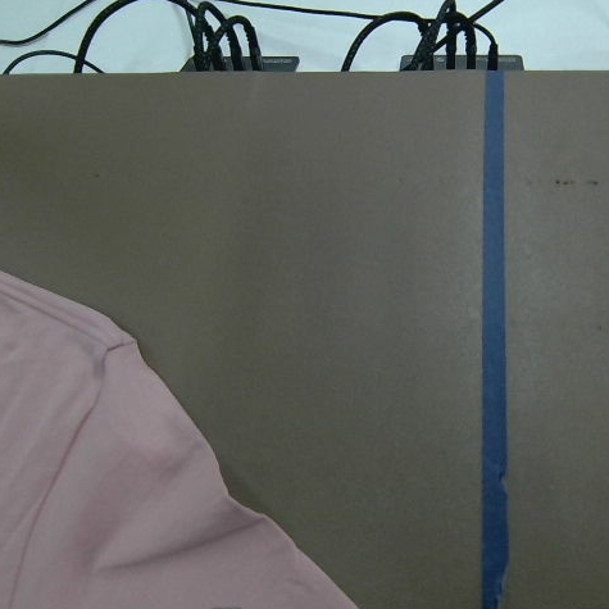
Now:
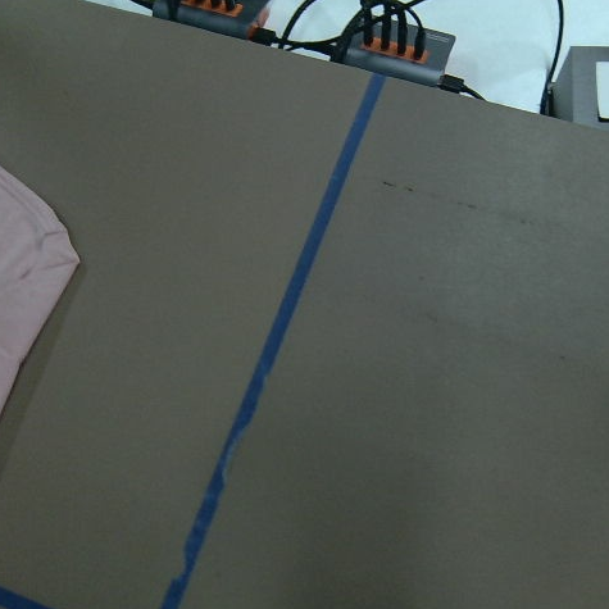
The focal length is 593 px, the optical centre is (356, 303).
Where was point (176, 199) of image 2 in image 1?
[284, 265]
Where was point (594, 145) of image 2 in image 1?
out of view
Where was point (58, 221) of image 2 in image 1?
[120, 330]
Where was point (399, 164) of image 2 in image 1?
[565, 159]
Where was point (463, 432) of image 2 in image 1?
out of view
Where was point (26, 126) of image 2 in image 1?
[50, 223]
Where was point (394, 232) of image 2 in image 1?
[598, 237]
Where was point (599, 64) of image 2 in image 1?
out of view
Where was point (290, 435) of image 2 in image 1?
[579, 561]
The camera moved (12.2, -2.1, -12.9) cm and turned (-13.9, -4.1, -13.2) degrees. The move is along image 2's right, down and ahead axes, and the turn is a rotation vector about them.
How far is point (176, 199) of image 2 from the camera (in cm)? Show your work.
In image 1: (284, 265)
Lens distortion: small
With the camera's turn undone = (284, 265) rotated by (13.9, 4.1, 13.2) degrees = (352, 106)
Shift in x = 352 - 176 = 176 px
Pixels from centre = 352 - 356 = -4 px
Depth = (focal length * move right - pixels from centre * move ahead) / shift = (593 * 12.2 - (-4) * (-12.9)) / 176 = (7234.6 - 51.6) / 176 = 7183 / 176 = 40.8 cm
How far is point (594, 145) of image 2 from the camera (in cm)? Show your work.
In image 1: out of view, so can't triangulate
Depth by eye ~ 39.9 cm
